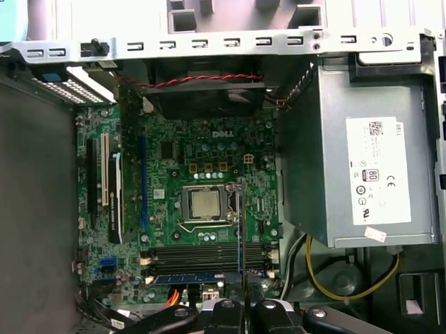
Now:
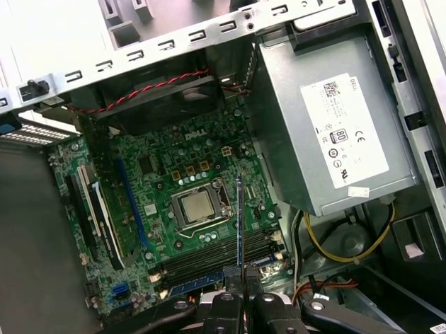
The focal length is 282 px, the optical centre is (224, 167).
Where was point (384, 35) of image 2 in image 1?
[442, 91]
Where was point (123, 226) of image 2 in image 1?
[131, 203]
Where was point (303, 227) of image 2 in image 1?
[301, 253]
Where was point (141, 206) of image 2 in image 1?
[151, 188]
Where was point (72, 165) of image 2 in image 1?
[96, 130]
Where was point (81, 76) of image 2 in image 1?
[142, 48]
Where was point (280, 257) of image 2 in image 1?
[272, 276]
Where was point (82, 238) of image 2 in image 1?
[85, 202]
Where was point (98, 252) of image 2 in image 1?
[96, 221]
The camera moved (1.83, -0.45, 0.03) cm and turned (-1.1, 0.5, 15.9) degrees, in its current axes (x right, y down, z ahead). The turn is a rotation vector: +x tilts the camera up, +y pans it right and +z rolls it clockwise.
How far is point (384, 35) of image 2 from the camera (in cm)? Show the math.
In image 1: (442, 91)
Lens distortion: small
Corrected for the turn = (442, 91) rotated by (1.1, -0.5, -15.9) degrees = (410, 29)
Disparity in x = 410 - 384 = 26 px
Pixels from centre = 410 - 224 = 186 px
Depth = (focal length · move right - pixels from centre · move ahead) / disparity = (282 · 1.83 - 186 · 0.03) / 26 = (516.06 - 5.58) / 26 = 510.48 / 26 = 19.6 cm
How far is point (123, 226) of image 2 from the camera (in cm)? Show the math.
In image 1: (131, 203)
Lens distortion: small
Corrected for the turn = (131, 203) rotated by (1.1, -0.5, -15.9) degrees = (141, 222)
Disparity in x = 141 - 123 = 18 px
Pixels from centre = 141 - 224 = -83 px
Depth = (focal length · move right - pixels from centre · move ahead) / disparity = (282 · 1.83 - (-83) · 0.03) / 18 = (516.06 - (-2.49)) / 18 = 518.55 / 18 = 28.8 cm
